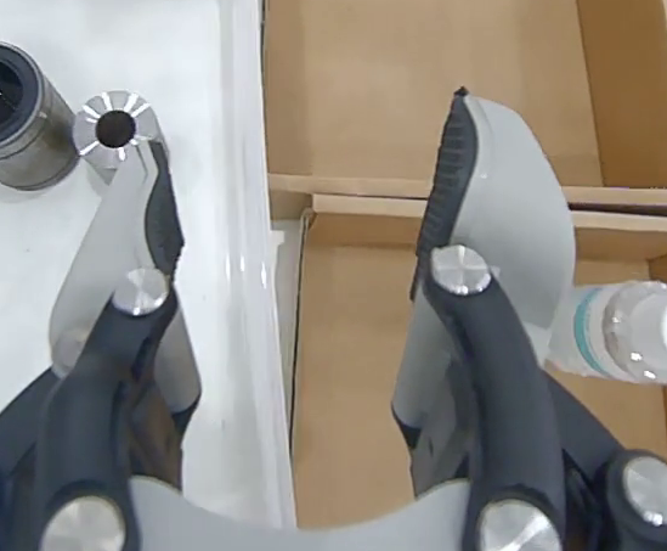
Q1. Pixel (499, 437) or pixel (218, 461), which one's closer?
a: pixel (218, 461)
b: pixel (499, 437)
A1. b: pixel (499, 437)

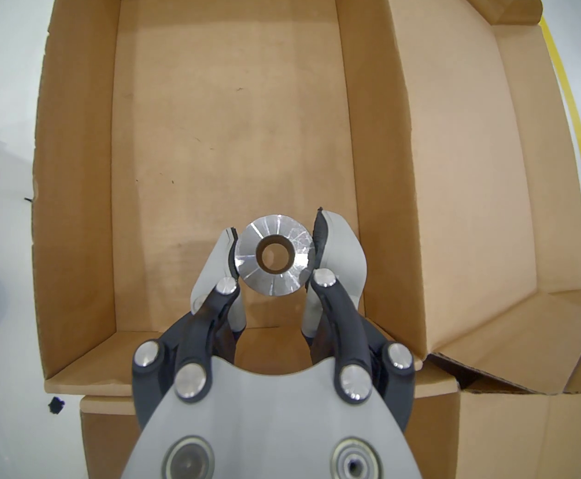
Q2. Pixel (392, 462) or pixel (388, 117), which one's closer?
a: pixel (392, 462)
b: pixel (388, 117)
A2. a: pixel (392, 462)

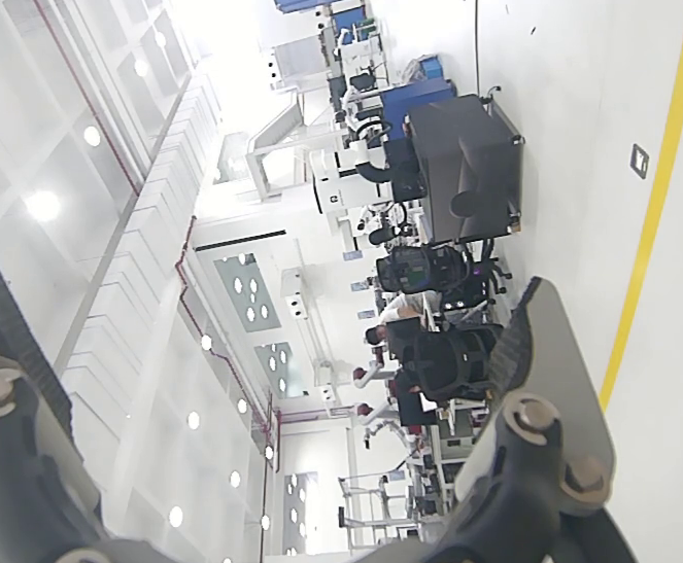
Q3. Pixel (43, 229) or pixel (342, 291), which one's closer?
a: pixel (342, 291)
b: pixel (43, 229)
A3. b: pixel (43, 229)

